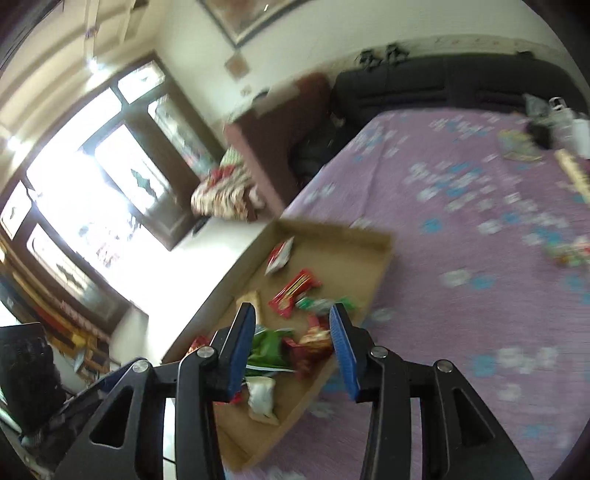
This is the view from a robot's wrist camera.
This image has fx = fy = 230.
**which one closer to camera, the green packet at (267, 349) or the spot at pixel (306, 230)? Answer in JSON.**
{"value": "green packet at (267, 349)"}

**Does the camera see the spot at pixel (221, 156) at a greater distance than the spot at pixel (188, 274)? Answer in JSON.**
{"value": true}

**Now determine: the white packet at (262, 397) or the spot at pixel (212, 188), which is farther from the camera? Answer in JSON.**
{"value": "spot at pixel (212, 188)"}

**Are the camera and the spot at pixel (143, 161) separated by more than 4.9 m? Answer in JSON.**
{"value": false}

